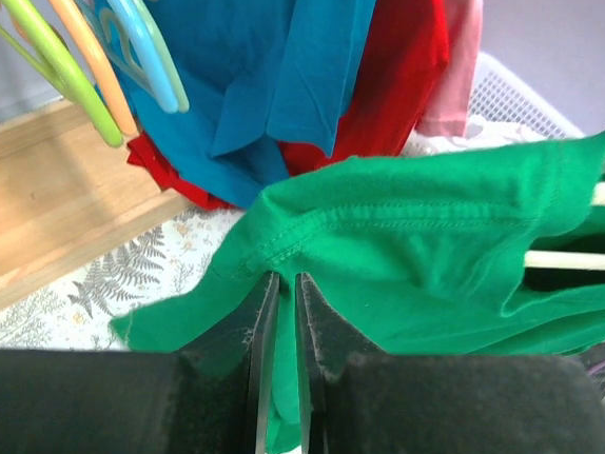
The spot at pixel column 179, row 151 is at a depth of 603mm.
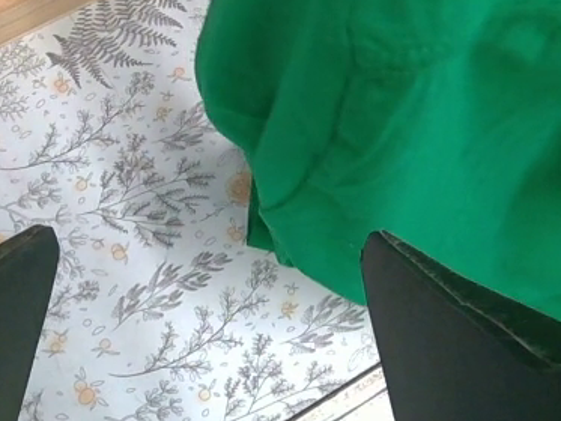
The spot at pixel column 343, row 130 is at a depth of 178mm.
